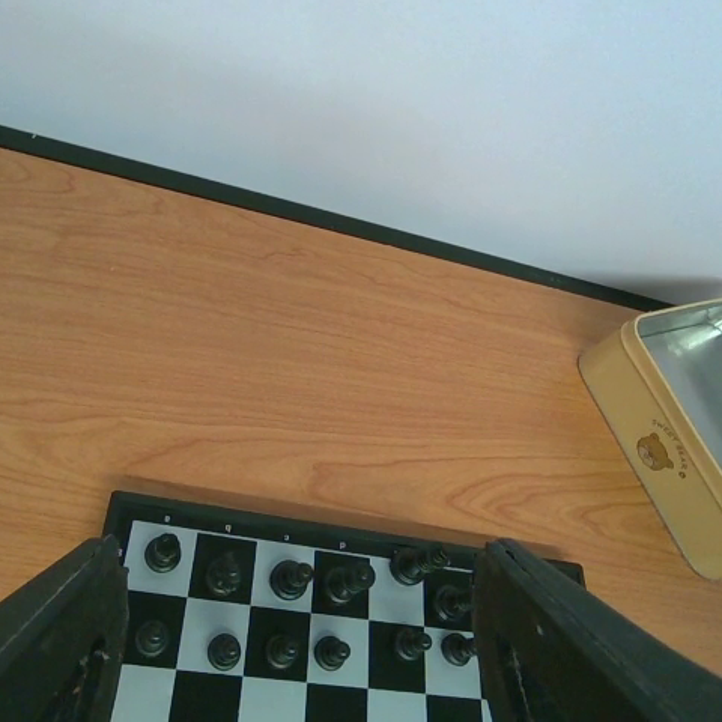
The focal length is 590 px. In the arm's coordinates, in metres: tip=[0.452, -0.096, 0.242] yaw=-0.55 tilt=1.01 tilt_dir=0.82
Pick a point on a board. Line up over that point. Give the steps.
Board: at (172, 685)
Going straight down, the gripper lands at: (162, 667)
Offset right in the picture: about 0.005 m
Offset up in the picture: about -0.008 m
Picture right, in the arm's axes = (cos(yaw), sin(yaw)) = (cos(-0.55), sin(-0.55)) = (0.853, -0.523)
Picture up, in the arm's axes = (-sin(yaw), cos(yaw)) = (0.523, 0.853)
Move = offset right * picture right + offset up * picture up = 0.005 * (0.853, -0.523) + (-0.008) * (0.523, 0.853) = (0.000, -0.009) m
New position = tip + move = (0.452, -0.096) + (0.000, -0.009) = (0.452, -0.105) m
Distance to move = sqrt(0.000^2 + (-0.009)^2) = 0.009 m
Lined up to begin with (within 0.02 m)? 0.009 < 0.02, so yes
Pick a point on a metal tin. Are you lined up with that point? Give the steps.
Metal tin: at (674, 427)
Going straight down, the gripper lands at: (162, 667)
Offset right in the picture: about 0.318 m
Offset up in the picture: about 0.148 m
Picture right, in the arm's axes = (cos(yaw), sin(yaw)) = (cos(-0.55), sin(-0.55)) = (0.853, -0.523)
Picture up, in the arm's axes = (-sin(yaw), cos(yaw)) = (0.523, 0.853)
Move = offset right * picture right + offset up * picture up = 0.318 * (0.853, -0.523) + 0.148 * (0.523, 0.853) = (0.349, -0.040) m
New position = tip + move = (0.452, -0.096) + (0.349, -0.040) = (0.801, -0.136) m
Distance to move = sqrt(0.349^2 + (-0.040)^2) = 0.351 m
Lined up (within 0.02 m)? 0.351 >= 0.02, so no
